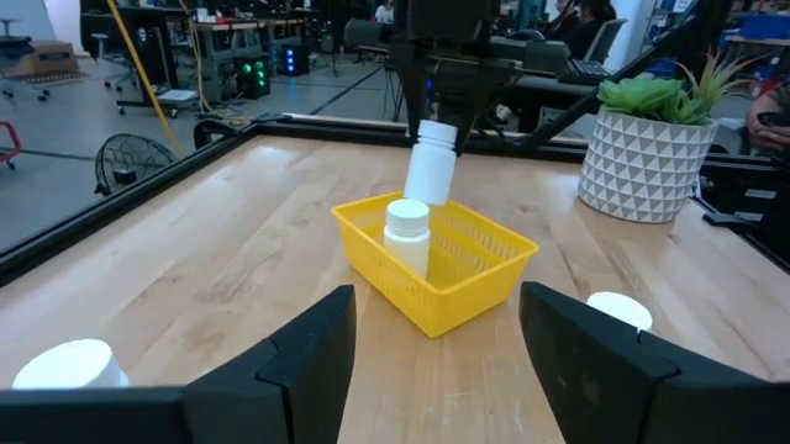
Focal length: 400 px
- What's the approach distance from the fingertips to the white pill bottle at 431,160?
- 254 mm
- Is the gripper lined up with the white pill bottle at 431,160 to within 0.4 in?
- no
